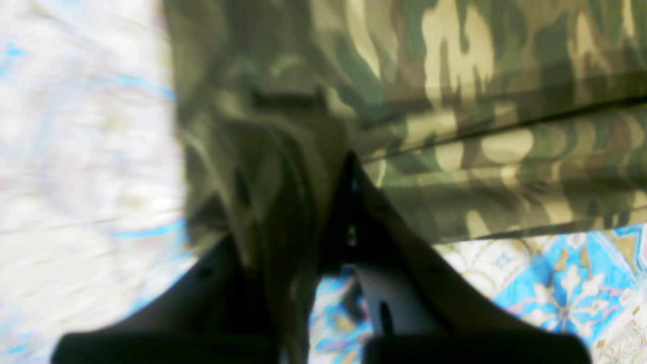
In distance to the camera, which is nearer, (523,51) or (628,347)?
(523,51)

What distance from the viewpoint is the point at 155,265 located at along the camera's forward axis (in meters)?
0.14

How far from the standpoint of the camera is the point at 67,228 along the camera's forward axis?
5.40 inches

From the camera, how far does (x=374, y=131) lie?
11.8 cm

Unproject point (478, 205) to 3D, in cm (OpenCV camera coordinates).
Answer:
(7.5, 1.0, 13.7)

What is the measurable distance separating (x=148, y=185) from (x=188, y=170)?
22mm

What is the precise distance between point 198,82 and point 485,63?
4.75 inches

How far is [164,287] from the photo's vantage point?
0.15 metres

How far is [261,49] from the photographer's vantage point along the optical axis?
0.354ft

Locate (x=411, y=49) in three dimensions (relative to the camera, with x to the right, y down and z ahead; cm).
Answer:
(3.4, -5.6, 11.3)

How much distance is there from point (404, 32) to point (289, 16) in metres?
0.05

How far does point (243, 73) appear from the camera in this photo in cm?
10.9

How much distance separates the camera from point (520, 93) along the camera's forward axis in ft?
0.41

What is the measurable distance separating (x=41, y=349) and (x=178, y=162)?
5.82 inches

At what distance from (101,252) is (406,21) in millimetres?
183

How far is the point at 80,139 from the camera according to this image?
125mm

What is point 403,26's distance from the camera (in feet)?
0.36

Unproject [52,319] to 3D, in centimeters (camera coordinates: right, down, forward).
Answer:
(-15.6, 7.6, 15.1)

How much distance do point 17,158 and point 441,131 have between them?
0.20m
